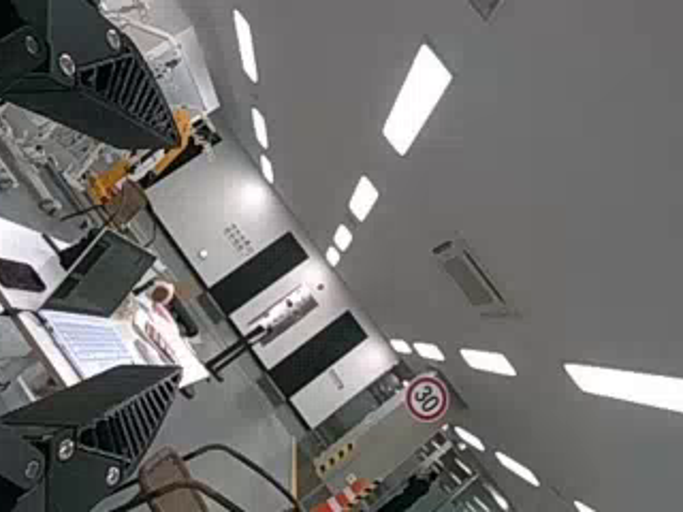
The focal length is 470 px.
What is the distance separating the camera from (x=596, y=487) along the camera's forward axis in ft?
16.279

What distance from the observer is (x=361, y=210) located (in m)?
5.929

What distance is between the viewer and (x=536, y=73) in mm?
2192

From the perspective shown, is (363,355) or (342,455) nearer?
(342,455)

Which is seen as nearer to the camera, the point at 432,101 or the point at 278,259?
the point at 432,101

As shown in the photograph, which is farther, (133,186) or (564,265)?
(133,186)

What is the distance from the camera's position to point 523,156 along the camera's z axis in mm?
2653

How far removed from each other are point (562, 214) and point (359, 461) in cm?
619.1

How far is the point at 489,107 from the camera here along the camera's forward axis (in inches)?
104.11

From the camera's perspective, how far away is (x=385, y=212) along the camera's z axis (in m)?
5.327

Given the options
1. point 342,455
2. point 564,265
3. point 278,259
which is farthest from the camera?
point 278,259

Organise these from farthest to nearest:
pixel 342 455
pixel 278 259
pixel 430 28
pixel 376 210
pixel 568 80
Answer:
pixel 278 259
pixel 342 455
pixel 376 210
pixel 430 28
pixel 568 80

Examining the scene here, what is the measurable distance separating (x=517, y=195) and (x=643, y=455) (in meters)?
2.443

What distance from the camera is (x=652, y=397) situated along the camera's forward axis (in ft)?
9.642

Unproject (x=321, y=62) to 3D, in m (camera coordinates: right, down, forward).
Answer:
(-0.188, -1.787, 4.266)

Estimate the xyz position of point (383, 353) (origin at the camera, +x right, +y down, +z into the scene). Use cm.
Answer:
(89.8, 210.0, 1003.8)

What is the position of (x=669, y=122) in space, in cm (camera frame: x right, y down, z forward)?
(126.8, -51.7, 177.4)

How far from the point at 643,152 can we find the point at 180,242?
852.8 centimetres

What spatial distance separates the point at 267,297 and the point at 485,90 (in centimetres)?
766.6

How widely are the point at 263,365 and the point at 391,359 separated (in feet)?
8.973

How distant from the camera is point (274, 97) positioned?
618.2cm

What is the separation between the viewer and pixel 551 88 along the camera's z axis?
217.1 centimetres

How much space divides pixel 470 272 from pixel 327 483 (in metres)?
5.055
